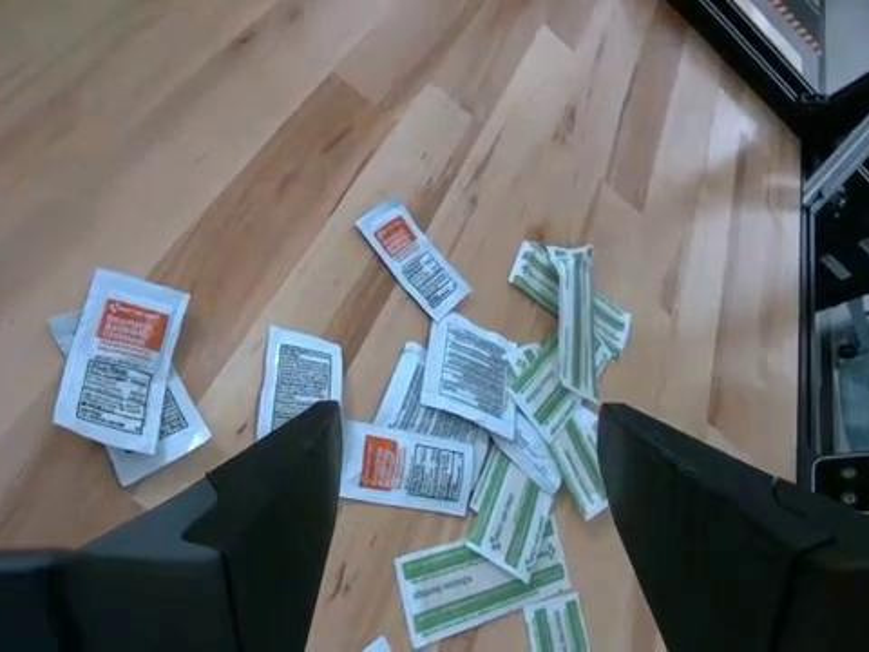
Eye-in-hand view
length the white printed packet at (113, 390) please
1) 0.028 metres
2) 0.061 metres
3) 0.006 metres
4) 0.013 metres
2)

